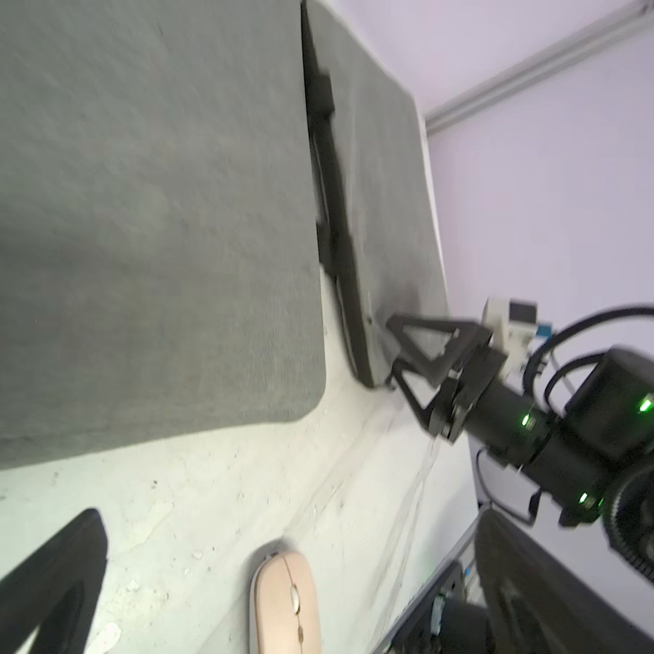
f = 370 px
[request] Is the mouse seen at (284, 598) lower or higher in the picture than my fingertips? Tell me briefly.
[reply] The mouse seen at (284, 598) is lower in the picture.
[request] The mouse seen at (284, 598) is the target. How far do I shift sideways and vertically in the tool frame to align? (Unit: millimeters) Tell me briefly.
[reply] Move 9 mm to the left and 172 mm down.
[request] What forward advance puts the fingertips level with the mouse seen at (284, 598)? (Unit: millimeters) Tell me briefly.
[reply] Roughly 76 mm ahead of the tips.
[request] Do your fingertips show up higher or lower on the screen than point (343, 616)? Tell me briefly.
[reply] In the image, the fingertips appear higher than point (343, 616).
